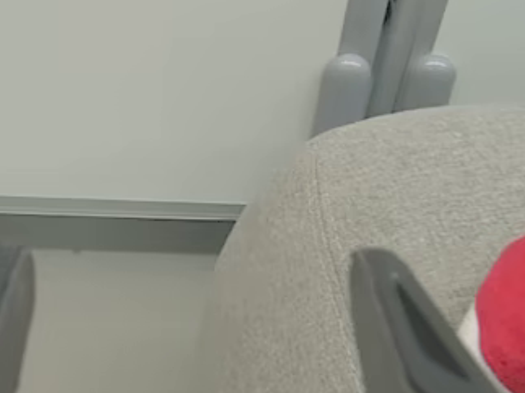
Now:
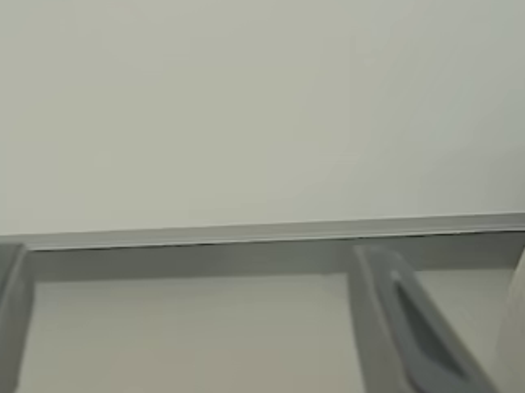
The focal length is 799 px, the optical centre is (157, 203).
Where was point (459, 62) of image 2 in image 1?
[209, 53]
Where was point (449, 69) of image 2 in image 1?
[199, 59]
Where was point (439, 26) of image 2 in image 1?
[191, 16]
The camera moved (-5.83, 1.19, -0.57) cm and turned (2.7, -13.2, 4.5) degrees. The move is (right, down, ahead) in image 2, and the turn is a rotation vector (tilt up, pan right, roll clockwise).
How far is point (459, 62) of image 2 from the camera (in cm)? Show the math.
In image 1: (209, 53)
Lens distortion: small
Without the rotation = (209, 53) rotated by (-2.7, 13.2, -4.5) degrees = (388, 75)
Parallax in x = 388 - 459 = -71 px
Pixels from centre = 388 - 157 = 231 px
Depth = (focal length * move right - pixels from centre * move ahead) / parallax = (799 * (-5.83) - 231 * (-0.57)) / (-71) = (-4658.17 - (-131.67)) / (-71) = -4526.5 / (-71) = 63.8 cm
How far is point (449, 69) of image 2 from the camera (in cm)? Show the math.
In image 1: (199, 59)
Lens distortion: small
Without the rotation = (199, 59) rotated by (-2.7, 13.2, -4.5) degrees = (377, 83)
Parallax in x = 377 - 449 = -72 px
Pixels from centre = 377 - 157 = 220 px
Depth = (focal length * move right - pixels from centre * move ahead) / parallax = (799 * (-5.83) - 220 * (-0.57)) / (-72) = (-4658.17 - (-125.4)) / (-72) = -4532.77 / (-72) = 63.0 cm
